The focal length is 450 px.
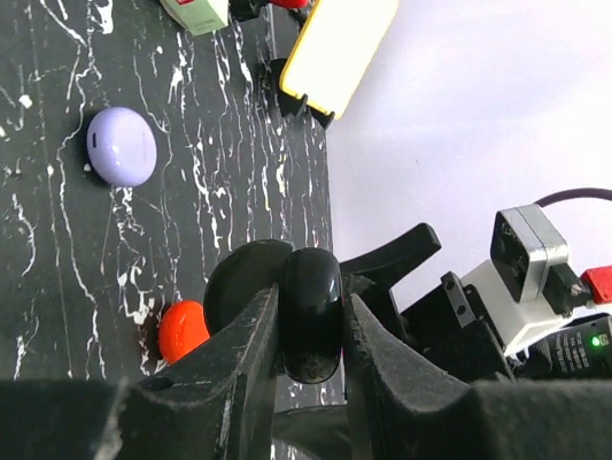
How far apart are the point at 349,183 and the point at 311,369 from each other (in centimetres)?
71.4

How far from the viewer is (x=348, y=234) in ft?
2.767

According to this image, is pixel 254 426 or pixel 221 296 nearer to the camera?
pixel 254 426

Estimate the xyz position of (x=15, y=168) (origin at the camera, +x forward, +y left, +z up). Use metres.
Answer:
(0.225, 0.145, 0.031)

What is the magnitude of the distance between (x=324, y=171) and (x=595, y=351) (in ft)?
1.871

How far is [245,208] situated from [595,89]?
0.608 m

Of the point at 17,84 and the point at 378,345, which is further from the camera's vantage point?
the point at 17,84

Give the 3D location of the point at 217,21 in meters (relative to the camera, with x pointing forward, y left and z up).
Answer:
(0.365, 0.071, 0.167)

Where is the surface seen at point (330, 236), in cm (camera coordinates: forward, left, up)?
(79.9, -4.3, -1.1)

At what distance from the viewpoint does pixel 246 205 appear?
0.479 m

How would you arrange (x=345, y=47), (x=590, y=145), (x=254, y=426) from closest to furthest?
(x=254, y=426), (x=345, y=47), (x=590, y=145)

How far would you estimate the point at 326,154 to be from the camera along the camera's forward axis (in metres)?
0.844

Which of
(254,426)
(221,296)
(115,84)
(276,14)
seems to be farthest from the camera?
(276,14)

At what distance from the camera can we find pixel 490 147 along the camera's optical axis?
760mm

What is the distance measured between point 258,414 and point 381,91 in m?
0.786

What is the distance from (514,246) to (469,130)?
1.930 ft

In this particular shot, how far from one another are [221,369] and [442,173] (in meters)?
0.761

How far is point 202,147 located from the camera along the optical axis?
0.398 metres

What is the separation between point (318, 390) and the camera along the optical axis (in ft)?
2.266

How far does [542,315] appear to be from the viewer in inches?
9.27

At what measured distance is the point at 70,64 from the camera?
0.861 ft

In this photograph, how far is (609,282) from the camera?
0.719 feet

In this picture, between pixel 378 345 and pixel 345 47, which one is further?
pixel 345 47
